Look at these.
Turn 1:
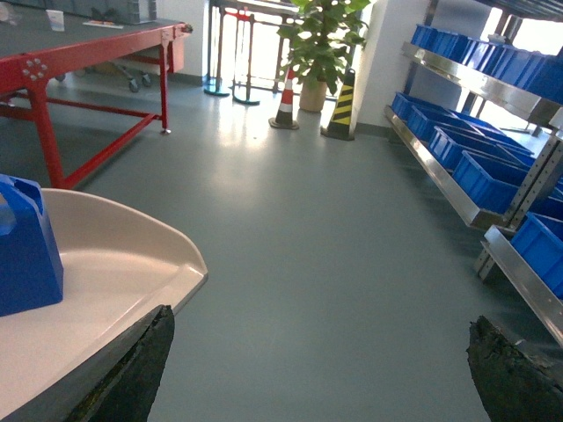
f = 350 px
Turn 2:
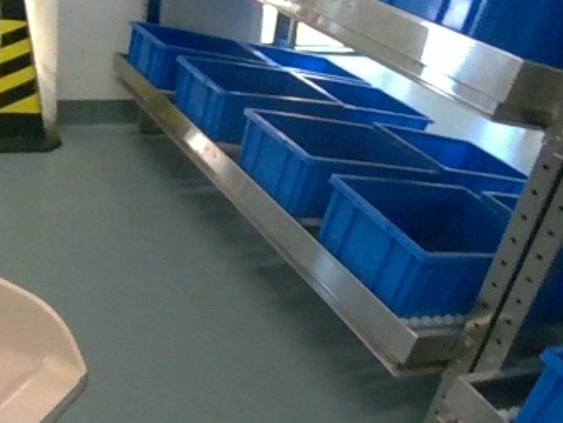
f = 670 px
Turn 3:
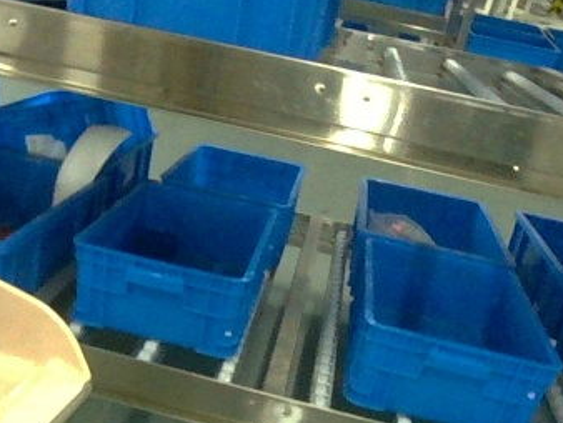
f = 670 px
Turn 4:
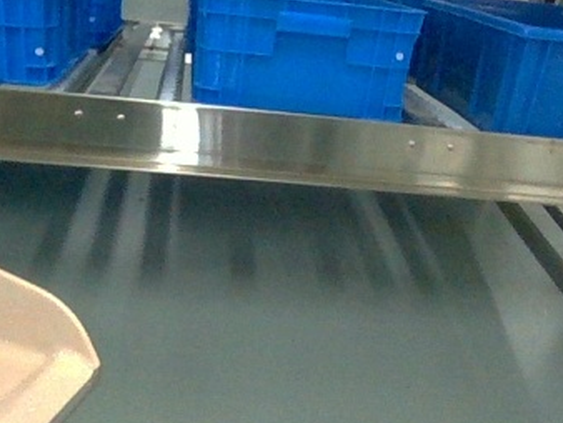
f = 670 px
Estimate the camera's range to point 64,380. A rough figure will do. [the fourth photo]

Approximately 0.3 m

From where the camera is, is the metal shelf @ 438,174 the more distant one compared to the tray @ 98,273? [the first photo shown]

Yes

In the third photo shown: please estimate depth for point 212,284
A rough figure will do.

Approximately 1.1 m

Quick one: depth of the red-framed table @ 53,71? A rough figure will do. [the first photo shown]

Approximately 1.4 m

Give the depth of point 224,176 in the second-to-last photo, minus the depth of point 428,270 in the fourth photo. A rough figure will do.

0.6 m

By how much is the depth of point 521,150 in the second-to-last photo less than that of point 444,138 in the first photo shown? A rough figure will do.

1.5 m

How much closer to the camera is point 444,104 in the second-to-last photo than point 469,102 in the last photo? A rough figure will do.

0.3 m

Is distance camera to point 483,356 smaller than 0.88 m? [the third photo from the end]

No

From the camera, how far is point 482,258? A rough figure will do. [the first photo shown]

Approximately 1.9 m

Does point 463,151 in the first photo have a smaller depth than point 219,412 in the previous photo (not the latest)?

No

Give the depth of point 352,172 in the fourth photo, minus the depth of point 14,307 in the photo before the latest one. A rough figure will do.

0.7 m

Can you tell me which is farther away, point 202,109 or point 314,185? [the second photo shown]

Point 202,109

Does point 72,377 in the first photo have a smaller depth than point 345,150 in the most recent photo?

Yes

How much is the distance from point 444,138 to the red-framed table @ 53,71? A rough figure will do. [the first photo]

Approximately 2.2 m

